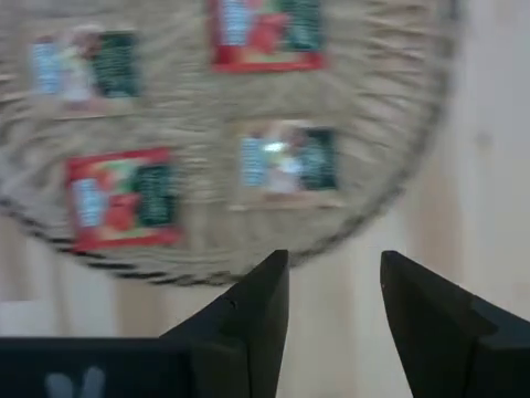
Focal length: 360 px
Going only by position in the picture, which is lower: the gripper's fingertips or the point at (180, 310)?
The point at (180, 310)
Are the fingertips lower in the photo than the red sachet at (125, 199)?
Yes
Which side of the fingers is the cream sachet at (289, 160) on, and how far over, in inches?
Left by 0.7 in
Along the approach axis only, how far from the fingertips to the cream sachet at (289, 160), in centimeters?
14.5 cm
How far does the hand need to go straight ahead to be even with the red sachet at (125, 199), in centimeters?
14.2 cm
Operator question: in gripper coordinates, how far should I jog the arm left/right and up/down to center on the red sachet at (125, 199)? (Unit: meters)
Left by 0.135 m, down by 0.032 m
